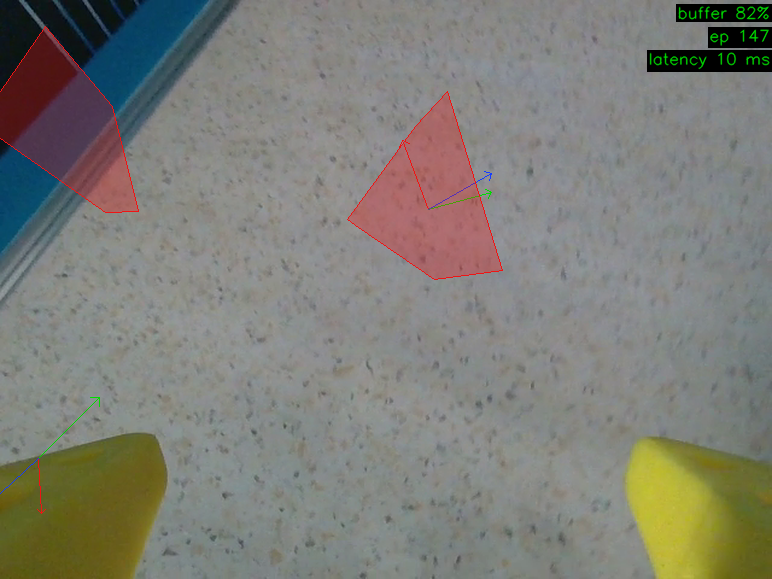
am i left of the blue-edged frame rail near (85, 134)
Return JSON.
{"value": false}
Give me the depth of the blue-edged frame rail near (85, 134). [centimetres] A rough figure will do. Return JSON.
{"value_cm": 29}
